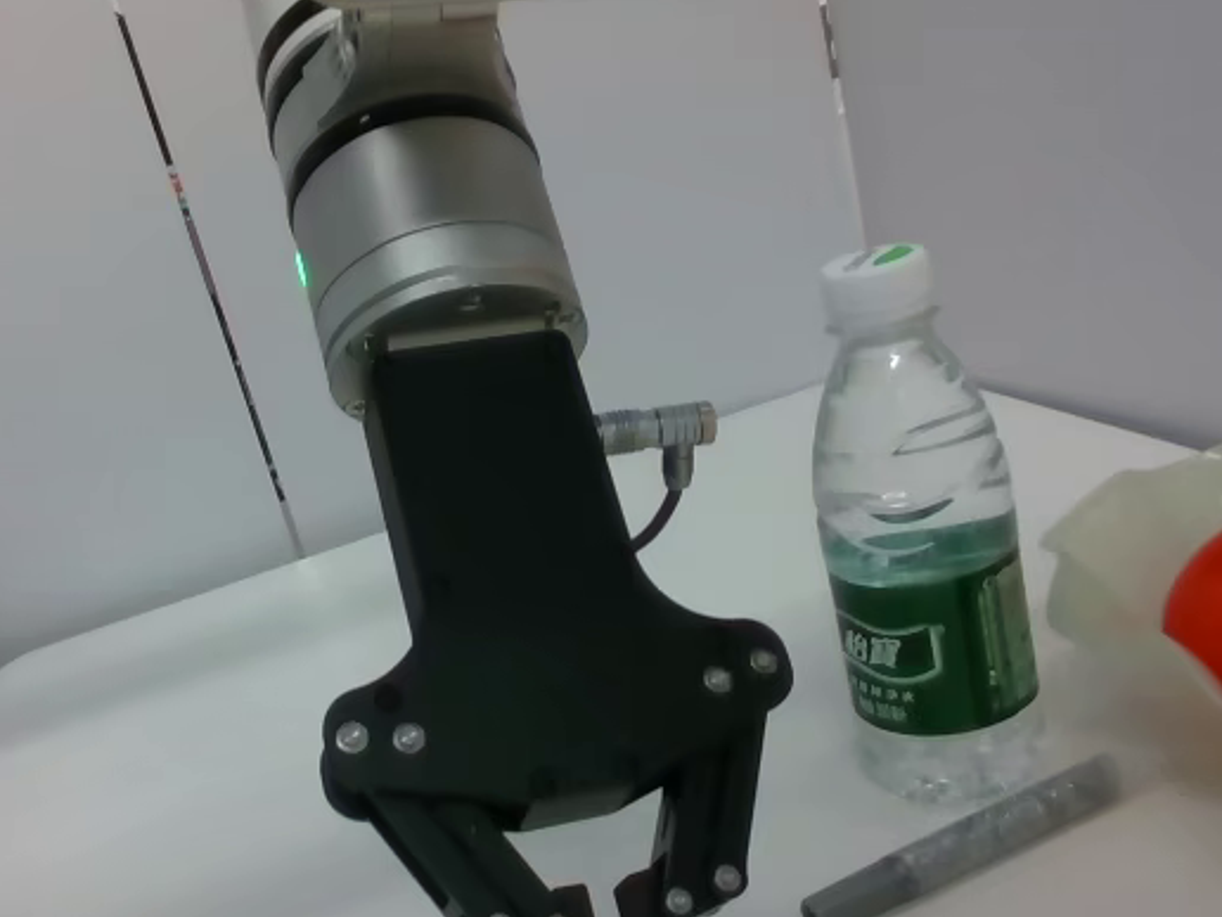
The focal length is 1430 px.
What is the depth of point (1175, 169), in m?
0.650
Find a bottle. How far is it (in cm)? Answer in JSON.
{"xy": [908, 463], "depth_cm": 43.0}
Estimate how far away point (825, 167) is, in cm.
89.2
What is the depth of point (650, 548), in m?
0.746
